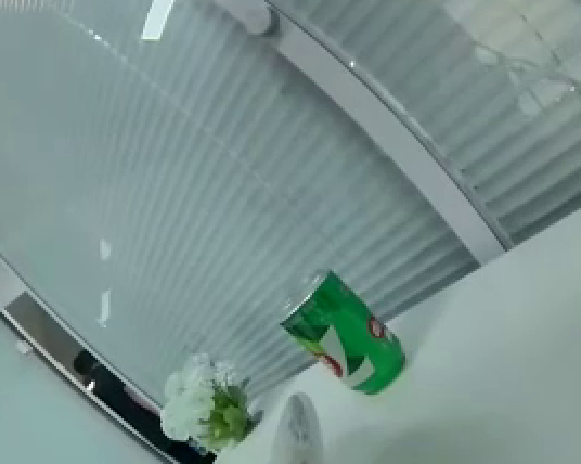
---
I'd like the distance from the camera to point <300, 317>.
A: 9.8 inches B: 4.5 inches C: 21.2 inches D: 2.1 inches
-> A
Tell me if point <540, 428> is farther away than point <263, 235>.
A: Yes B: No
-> B
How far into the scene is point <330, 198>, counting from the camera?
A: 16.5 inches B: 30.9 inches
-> A
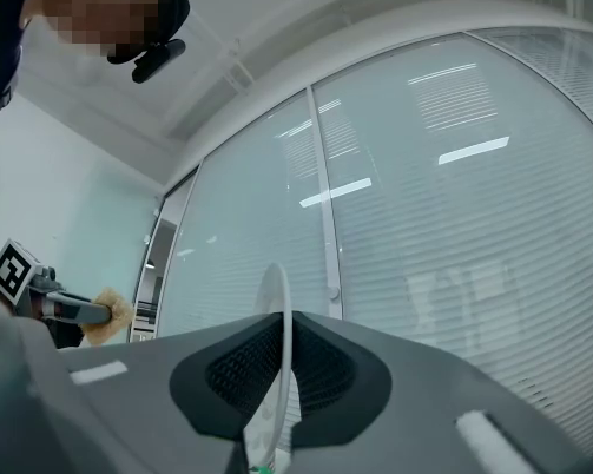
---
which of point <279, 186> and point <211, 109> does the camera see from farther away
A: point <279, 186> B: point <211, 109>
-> B
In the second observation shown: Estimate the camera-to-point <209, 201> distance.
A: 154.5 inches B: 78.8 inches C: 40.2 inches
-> C
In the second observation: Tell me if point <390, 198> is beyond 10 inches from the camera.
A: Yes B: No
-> A
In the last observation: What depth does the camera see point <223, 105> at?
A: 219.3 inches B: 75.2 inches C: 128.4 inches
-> B
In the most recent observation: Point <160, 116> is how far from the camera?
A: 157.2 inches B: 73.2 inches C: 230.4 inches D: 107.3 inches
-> B
